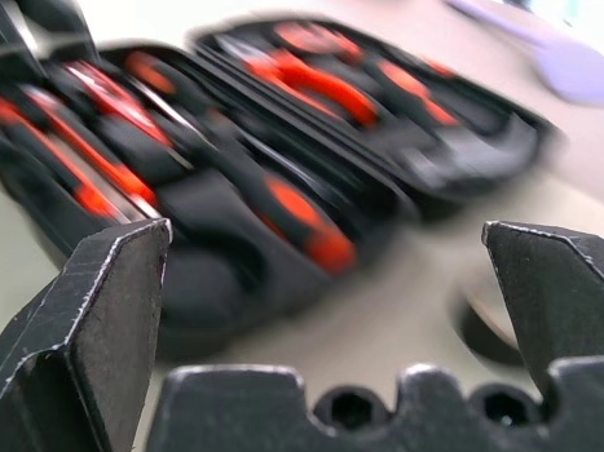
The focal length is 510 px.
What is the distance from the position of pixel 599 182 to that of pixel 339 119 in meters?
0.18

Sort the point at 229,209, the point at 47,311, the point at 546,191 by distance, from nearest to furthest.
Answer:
the point at 47,311 → the point at 229,209 → the point at 546,191

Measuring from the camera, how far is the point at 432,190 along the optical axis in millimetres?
247

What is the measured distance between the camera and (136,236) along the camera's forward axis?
86mm

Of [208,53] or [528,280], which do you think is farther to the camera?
[208,53]

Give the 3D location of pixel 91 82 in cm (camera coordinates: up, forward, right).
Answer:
(8.8, 30.7, -12.8)

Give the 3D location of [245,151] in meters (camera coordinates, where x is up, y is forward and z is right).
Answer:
(0.039, 0.262, -0.029)

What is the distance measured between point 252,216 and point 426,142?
4.83 inches

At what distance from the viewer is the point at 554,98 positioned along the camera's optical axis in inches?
17.37

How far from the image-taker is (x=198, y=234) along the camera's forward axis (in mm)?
215

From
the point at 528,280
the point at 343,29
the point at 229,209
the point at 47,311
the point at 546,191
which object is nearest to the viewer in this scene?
the point at 47,311

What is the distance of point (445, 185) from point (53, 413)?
221 millimetres

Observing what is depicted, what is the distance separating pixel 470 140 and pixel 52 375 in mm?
277

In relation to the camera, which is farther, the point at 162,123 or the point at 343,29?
the point at 343,29

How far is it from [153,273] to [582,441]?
73 millimetres

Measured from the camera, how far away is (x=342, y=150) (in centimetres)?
26.7

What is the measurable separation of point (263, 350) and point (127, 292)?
4.79 inches

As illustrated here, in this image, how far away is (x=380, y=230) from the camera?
22.0cm

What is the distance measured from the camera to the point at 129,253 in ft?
0.27

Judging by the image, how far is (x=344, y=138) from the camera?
27.7 centimetres

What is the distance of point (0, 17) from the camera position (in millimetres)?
260

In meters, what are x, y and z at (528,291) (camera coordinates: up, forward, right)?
(-0.011, 0.089, 0.040)

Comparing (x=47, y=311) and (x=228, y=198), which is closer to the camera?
(x=47, y=311)
